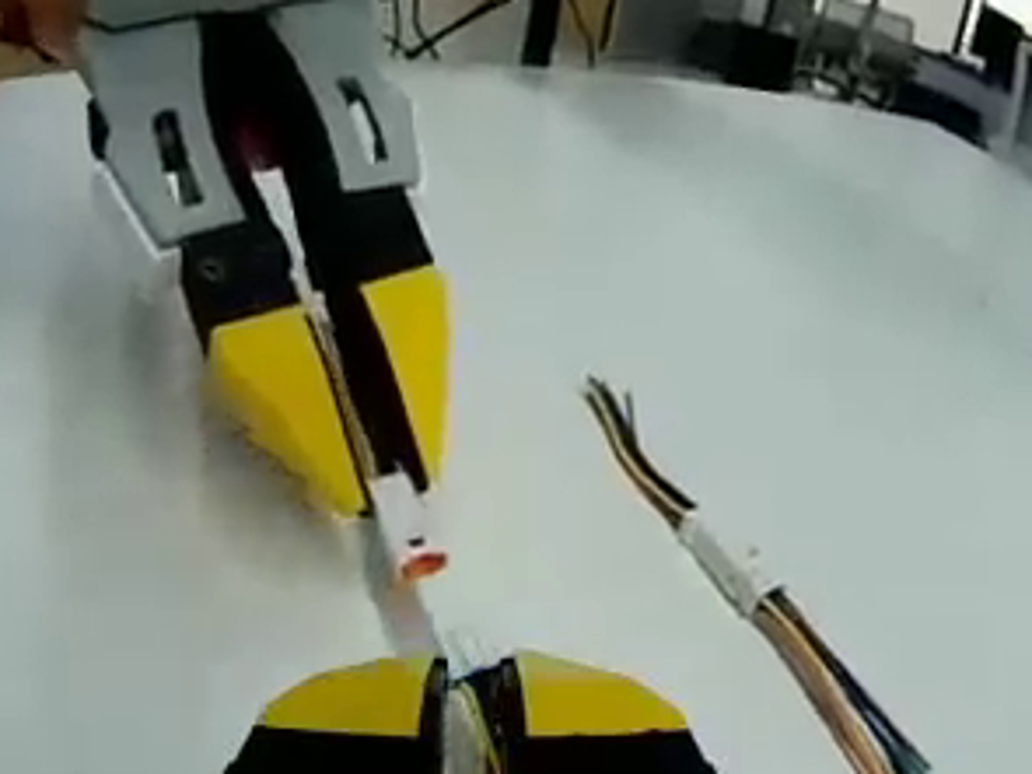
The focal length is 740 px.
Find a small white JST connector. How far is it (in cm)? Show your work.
Position in the image: (414, 558)
Edges: (389, 478), (422, 578)
Size in the image = sqrt((422 - 389)**2 + (578 - 478)**2) = 105 px
Physical size ~ 2.4 cm
Depth = focal length * physical size / size in the image = 740 * 2.4 / 105 = 16.9 cm
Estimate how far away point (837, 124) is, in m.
0.736
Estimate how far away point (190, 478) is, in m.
0.189
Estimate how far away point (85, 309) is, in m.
0.248
